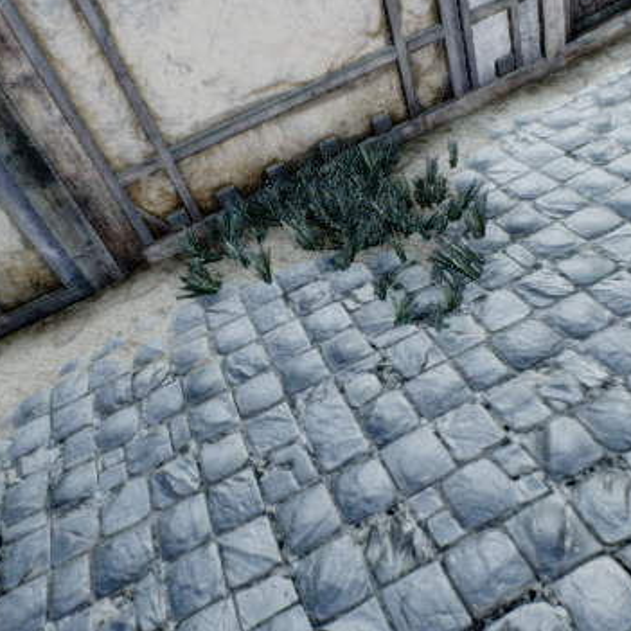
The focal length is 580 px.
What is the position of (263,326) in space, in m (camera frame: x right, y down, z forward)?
(-0.30, 0.05, 3.30)

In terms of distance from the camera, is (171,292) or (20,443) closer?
(20,443)

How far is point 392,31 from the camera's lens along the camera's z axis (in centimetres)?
378

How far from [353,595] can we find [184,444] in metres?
1.12

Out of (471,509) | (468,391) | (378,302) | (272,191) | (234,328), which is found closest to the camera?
(471,509)

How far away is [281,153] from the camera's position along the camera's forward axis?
13.3ft

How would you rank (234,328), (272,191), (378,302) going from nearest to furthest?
(378,302) < (234,328) < (272,191)

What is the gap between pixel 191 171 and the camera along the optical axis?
3.89m

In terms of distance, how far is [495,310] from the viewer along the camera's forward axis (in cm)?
286

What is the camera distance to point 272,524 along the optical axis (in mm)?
2414

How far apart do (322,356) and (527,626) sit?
4.83 ft

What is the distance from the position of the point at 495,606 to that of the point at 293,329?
1668 millimetres

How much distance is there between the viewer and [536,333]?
2.69 meters

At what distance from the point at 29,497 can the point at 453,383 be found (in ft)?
7.05

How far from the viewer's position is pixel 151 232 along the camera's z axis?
4.04m

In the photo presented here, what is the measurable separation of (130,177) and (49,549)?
2.24 meters

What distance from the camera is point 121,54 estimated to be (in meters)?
3.32

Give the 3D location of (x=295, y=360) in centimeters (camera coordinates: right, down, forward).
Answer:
(-11, 22, 303)

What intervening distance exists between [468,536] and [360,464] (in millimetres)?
521

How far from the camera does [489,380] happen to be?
2586 mm

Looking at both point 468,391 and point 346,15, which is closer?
point 468,391

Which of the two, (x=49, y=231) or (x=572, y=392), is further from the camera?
(x=49, y=231)

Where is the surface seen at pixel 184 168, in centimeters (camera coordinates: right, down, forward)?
(-90, -102, 386)
